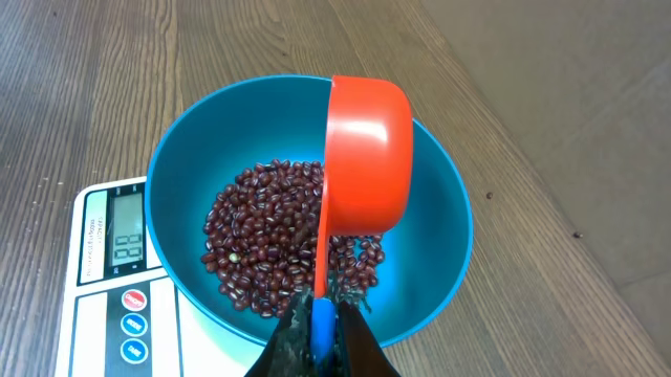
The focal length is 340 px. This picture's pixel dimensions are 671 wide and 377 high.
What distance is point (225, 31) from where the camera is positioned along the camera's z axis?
39.8cm

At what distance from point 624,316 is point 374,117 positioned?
33.8cm

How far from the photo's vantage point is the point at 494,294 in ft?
0.923

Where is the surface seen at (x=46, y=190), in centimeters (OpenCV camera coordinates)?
(-20.7, 0.2, 24.4)

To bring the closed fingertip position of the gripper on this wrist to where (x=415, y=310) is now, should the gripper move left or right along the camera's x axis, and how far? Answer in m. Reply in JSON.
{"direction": "right", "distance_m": 0.041}

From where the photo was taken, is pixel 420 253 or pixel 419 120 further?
pixel 419 120

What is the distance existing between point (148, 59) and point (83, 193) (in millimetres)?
173

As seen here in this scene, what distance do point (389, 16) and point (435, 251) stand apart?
441 mm

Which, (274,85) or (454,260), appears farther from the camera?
(274,85)

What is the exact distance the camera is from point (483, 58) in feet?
1.475

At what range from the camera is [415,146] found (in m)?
0.224

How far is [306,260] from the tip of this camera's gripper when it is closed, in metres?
0.112

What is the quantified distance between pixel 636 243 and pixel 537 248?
8.1cm

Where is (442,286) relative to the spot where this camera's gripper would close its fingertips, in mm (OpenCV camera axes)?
(54, 14, 70)

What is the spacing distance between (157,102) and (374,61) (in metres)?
0.263

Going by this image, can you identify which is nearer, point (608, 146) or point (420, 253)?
point (420, 253)

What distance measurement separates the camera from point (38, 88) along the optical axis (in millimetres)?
292

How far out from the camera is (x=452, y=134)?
0.391 m

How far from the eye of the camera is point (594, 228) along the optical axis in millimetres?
335

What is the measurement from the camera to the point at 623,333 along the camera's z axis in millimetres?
290

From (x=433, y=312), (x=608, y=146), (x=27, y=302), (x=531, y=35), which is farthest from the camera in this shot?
(x=531, y=35)

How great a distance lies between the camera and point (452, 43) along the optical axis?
504 millimetres

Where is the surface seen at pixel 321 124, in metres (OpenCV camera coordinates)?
(-0.008, -0.045, 0.245)

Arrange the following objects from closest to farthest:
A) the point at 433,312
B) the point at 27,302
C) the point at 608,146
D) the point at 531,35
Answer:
the point at 433,312
the point at 27,302
the point at 608,146
the point at 531,35

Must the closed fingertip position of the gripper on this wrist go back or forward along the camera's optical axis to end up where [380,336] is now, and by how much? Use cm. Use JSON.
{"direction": "forward", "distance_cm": 5.9}

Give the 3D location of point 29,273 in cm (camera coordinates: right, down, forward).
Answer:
(-19.0, 5.5, 21.1)

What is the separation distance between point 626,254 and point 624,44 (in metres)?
0.188
